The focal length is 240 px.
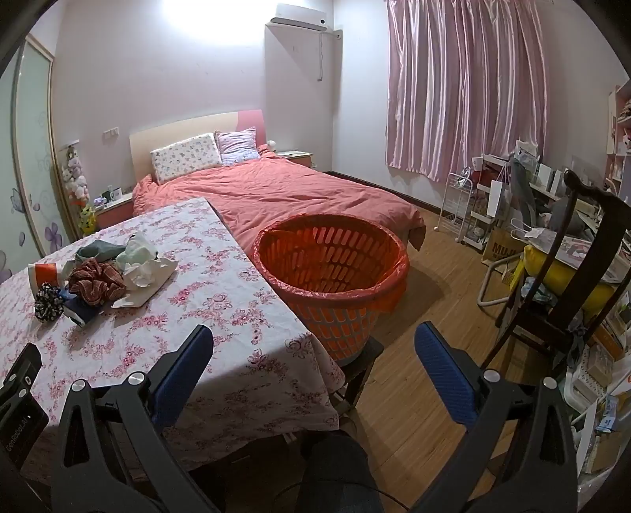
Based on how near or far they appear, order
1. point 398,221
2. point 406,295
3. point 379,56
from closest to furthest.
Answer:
point 398,221 → point 406,295 → point 379,56

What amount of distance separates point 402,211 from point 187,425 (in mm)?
1288

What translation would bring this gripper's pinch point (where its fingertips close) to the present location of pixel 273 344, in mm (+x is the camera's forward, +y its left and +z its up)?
(115, 45, -56)

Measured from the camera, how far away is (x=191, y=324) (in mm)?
259

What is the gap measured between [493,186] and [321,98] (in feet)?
7.90

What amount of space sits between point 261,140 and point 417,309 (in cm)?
229.2

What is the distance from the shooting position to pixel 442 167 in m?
2.04

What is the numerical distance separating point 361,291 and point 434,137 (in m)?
2.37

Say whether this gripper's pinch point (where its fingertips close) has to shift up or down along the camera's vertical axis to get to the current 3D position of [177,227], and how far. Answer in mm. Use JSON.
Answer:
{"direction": "up", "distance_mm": 103}

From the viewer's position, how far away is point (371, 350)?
1.803 ft

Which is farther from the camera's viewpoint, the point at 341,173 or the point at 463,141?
the point at 341,173

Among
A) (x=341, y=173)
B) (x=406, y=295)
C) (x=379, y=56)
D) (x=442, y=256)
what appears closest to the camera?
(x=406, y=295)

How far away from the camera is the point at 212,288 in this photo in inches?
12.51

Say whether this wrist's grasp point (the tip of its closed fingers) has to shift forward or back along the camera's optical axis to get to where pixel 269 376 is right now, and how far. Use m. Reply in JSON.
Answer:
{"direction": "forward", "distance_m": 0.112}

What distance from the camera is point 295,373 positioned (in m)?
0.26

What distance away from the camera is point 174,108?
1788 millimetres

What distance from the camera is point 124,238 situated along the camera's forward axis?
1.455 feet

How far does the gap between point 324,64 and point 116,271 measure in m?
3.42

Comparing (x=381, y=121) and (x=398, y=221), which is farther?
(x=381, y=121)

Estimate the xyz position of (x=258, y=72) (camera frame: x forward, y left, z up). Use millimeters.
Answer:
(2110, 641, 2078)

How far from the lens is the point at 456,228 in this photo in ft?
6.56

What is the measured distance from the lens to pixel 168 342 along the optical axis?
0.765 ft

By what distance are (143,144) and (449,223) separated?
3041 millimetres

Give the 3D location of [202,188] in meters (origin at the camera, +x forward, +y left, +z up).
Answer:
(1.575, 0.809, 0.492)

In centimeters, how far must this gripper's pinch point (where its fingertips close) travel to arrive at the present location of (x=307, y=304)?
19.8

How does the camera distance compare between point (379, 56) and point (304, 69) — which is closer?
point (379, 56)

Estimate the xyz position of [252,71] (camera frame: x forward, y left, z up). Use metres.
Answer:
(2.065, 0.700, 2.067)
